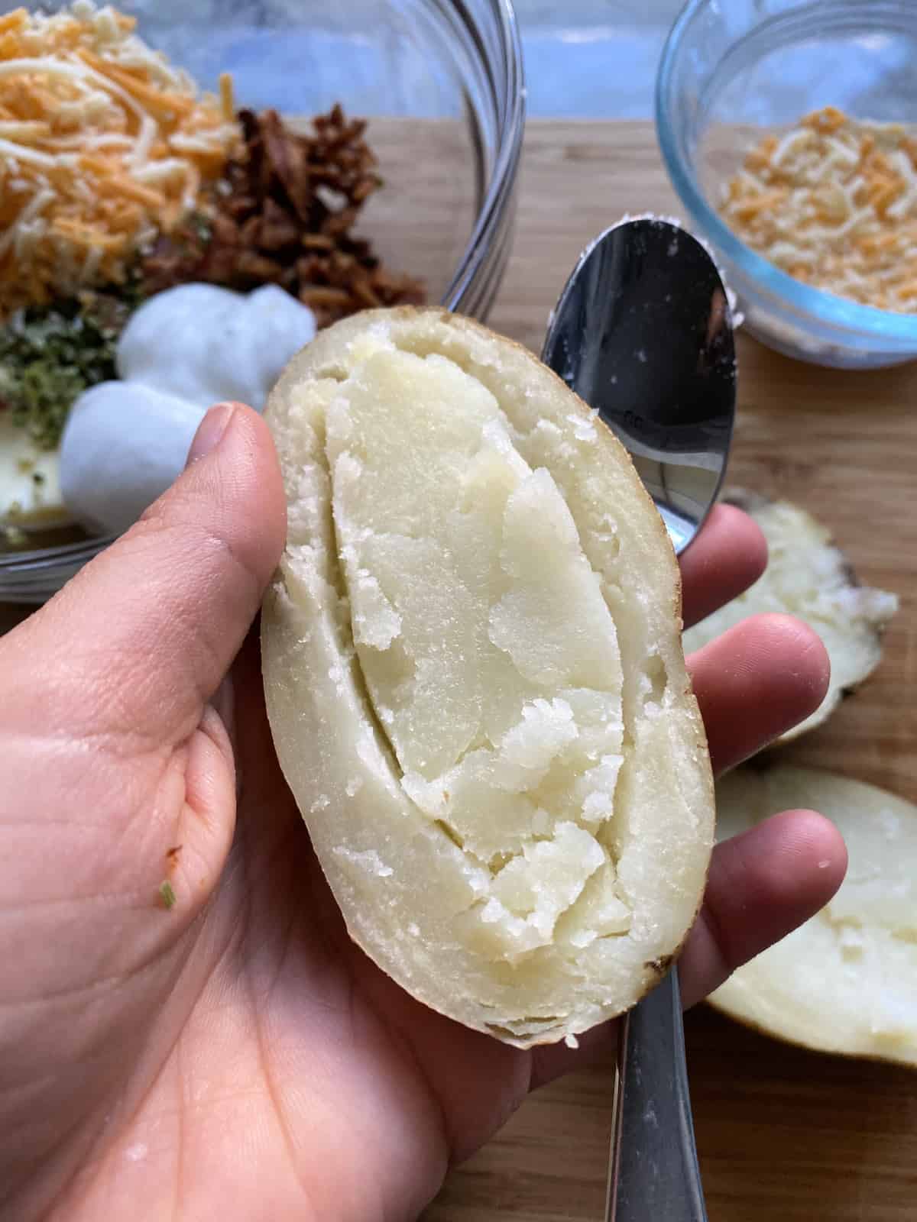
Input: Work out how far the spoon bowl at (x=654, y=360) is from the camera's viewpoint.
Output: 12.0 in.
